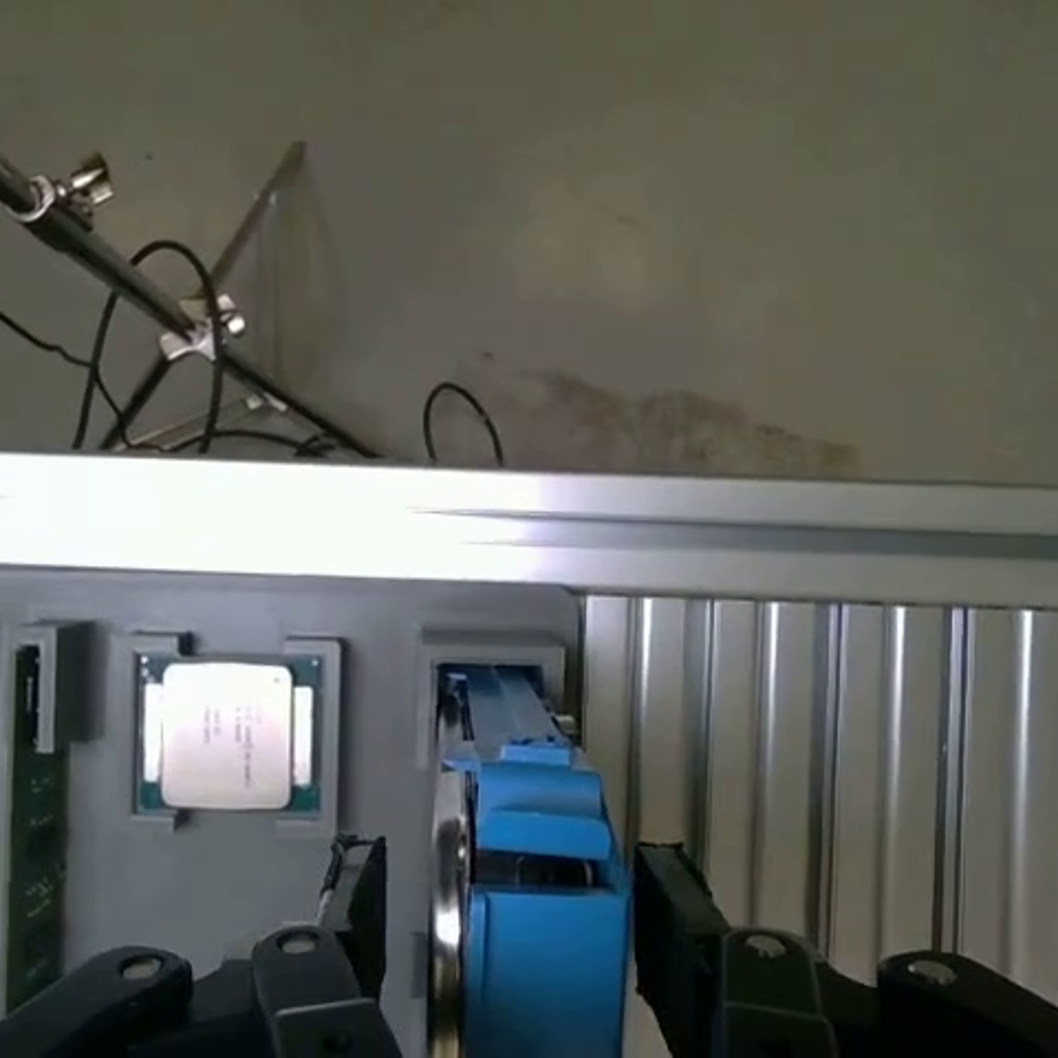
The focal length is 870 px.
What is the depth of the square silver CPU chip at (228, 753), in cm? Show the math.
True span ≈ 4.2 cm
Opposite edges: (228, 662), (228, 807)
Span in the image = 807 − 662 = 145 px
Depth = focal length × true span ÷ span in the image = 870 × 4.2 ÷ 145 = 25.2 cm
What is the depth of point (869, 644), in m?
0.27
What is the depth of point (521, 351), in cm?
111.8
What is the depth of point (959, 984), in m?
0.09
